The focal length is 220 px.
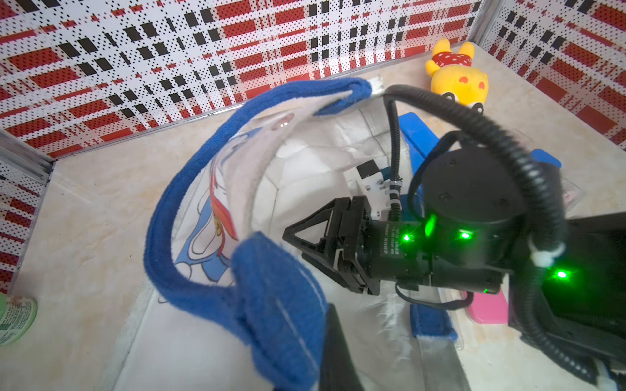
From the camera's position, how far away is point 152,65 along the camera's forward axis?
1.566 feet

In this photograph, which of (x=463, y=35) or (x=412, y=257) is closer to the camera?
(x=412, y=257)

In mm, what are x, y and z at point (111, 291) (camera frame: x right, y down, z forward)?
(-329, 149, 352)

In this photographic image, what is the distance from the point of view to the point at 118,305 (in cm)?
34.2

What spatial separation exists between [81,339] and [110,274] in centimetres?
8.6

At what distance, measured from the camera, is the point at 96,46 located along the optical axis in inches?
16.46

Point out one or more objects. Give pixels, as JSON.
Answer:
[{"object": "blue loop handle", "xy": [176, 189]}]

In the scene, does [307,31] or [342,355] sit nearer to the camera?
[342,355]

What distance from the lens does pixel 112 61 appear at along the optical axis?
444 millimetres

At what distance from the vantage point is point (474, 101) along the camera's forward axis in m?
0.45

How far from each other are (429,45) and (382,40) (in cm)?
17.4

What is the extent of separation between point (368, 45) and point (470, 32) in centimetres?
35.2

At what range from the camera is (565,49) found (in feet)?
1.70

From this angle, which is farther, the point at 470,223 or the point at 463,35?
the point at 463,35

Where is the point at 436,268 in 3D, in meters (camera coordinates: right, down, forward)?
(0.092, 0.053, 0.167)

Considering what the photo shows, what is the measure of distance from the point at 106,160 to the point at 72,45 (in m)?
0.21

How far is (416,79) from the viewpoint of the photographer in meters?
0.58

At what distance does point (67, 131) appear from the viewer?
0.50 metres
